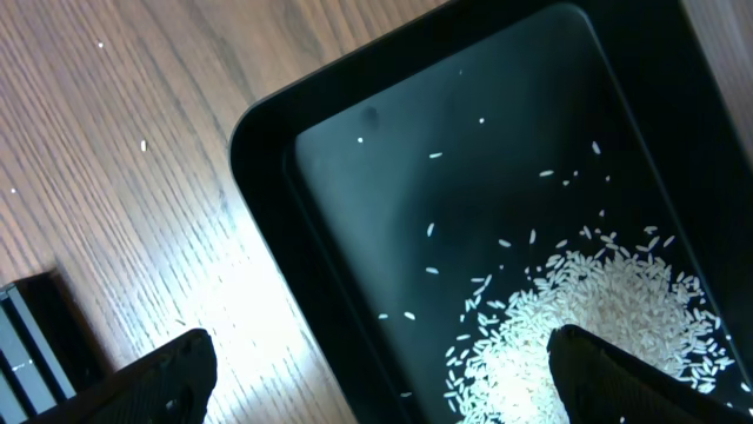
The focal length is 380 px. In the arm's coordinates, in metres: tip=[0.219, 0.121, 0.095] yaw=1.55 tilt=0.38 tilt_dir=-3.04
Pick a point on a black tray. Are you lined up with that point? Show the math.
Black tray: pixel (577, 72)
Spot straight below the gripper: (387, 263)
Offset right in the image ≈ 0.090 m
Offset up in the image ≈ 0.095 m
Image right, in the arm's axes = (cos(yaw), sin(yaw)) = (cos(1.55), sin(1.55)) = (0.021, 1.000)
Image up, in the arm's axes = (-sin(yaw), cos(yaw)) = (-1.000, 0.021)
Move = offset right × image right + offset up × image up = 0.090 × (0.021, 1.000) + 0.095 × (-1.000, 0.021) = (-0.093, 0.092) m
Target = tip + move = (0.219, 0.121) + (-0.093, 0.092) = (0.126, 0.213) m
Distance to move = √((-0.093)² + 0.092²) = 0.131 m
Lined up (within 0.02 m)? 0.131 ≥ 0.02, so no
